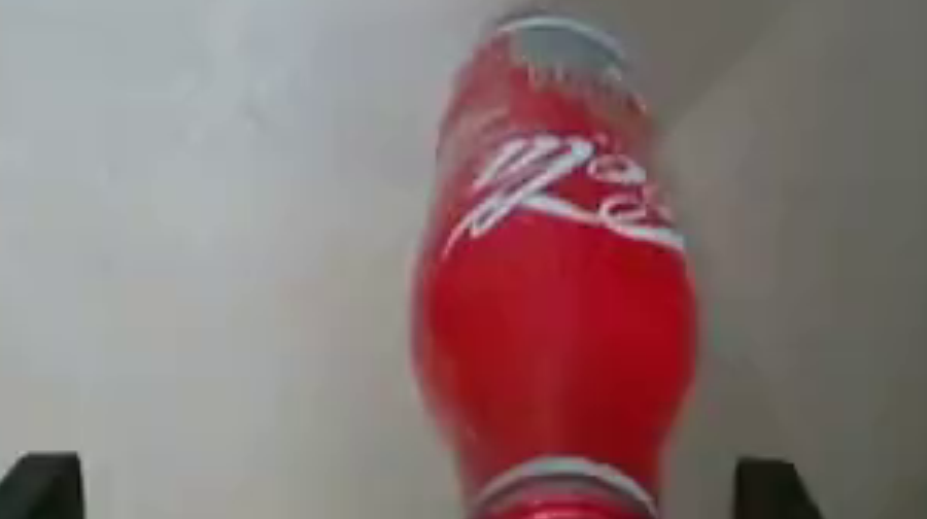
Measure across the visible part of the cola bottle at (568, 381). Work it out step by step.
Actual span ~ 4.5 cm
Edges: (421, 381), (690, 381)
Span in pixels = 690 - 421 = 269 px
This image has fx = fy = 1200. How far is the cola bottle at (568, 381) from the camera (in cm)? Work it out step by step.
Depth = focal length * actual span / span in pixels = 1200 * 4.5 / 269 = 20.1 cm
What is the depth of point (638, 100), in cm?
30.2
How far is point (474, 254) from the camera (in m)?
0.207
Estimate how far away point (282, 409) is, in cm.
35.2
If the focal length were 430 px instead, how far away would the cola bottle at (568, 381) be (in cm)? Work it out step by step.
Depth = focal length * actual span / span in pixels = 430 * 4.5 / 269 = 7.2 cm
